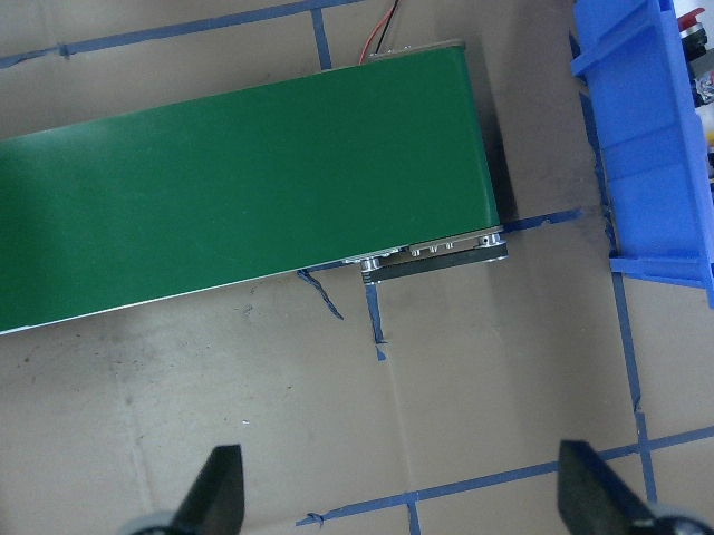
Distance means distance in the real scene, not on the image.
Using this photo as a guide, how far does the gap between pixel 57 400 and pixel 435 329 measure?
36.4cm

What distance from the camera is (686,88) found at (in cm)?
35.8

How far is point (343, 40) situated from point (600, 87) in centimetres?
23.9

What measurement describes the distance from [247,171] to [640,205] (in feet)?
1.104

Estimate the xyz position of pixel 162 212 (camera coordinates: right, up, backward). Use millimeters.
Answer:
(-158, 44, -415)

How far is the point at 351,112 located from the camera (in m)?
0.418

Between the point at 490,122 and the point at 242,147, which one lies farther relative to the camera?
the point at 490,122

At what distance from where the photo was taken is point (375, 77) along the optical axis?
41.7 cm

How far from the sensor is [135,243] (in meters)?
0.415

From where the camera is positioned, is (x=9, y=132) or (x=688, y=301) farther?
(x=688, y=301)

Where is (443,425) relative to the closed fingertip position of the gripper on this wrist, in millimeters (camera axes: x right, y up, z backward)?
(70, -95, -342)

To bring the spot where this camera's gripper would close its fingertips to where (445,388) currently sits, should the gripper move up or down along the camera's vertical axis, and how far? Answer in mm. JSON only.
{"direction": "down", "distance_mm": 59}

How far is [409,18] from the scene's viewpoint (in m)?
0.487

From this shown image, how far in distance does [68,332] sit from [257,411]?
19.1 centimetres

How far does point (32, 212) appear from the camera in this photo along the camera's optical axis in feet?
1.352

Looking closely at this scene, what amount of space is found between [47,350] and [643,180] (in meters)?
0.555

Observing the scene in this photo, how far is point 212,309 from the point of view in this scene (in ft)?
1.607

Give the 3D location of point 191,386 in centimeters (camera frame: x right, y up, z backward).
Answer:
(-15.9, -11.3, -49.2)

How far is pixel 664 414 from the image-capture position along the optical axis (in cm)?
51.1

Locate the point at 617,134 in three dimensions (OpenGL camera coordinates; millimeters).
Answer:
(230, 119, -461)

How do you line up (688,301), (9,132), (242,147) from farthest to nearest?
(688,301)
(9,132)
(242,147)

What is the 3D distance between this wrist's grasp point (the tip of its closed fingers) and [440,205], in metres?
0.289

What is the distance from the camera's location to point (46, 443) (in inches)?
19.22

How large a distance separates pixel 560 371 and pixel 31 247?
1.578 feet

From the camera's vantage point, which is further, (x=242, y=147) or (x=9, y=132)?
(x=9, y=132)

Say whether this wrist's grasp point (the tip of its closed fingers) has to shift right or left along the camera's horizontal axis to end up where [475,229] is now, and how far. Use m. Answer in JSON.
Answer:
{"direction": "right", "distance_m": 0.083}

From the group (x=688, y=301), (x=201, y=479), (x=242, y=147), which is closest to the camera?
(x=201, y=479)
